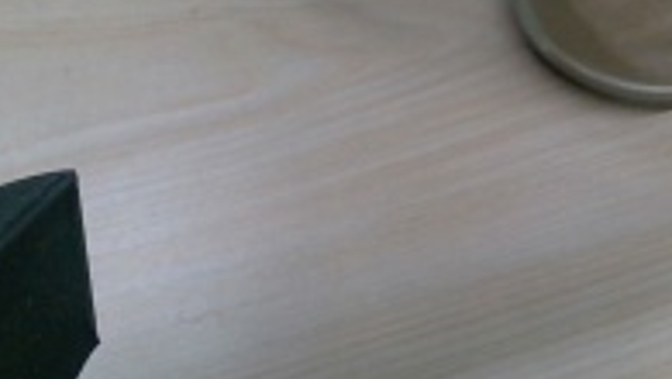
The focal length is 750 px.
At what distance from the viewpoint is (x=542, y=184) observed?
20.8 centimetres

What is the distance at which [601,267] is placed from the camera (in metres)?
0.196

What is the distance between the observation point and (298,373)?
0.180m

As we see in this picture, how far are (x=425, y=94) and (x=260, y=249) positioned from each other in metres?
0.069

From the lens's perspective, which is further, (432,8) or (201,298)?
(432,8)

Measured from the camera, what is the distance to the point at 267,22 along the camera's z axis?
232mm

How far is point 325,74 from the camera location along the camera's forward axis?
223mm

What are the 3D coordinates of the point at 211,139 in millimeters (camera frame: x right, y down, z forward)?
(-34, -14, 210)

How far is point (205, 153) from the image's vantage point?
208mm

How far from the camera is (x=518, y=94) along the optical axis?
223 millimetres

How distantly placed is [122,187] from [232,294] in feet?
0.142

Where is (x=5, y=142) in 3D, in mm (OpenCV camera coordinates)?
(-90, -13, 206)

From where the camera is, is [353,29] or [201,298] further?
[353,29]

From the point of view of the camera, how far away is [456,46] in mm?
230

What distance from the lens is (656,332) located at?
0.188 meters

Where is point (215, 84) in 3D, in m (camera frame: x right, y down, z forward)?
(-0.035, -0.031, 0.219)

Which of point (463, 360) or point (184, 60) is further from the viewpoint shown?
point (184, 60)

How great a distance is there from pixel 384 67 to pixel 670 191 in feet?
0.295

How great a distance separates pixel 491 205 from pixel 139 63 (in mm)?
110

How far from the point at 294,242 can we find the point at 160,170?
1.67 inches
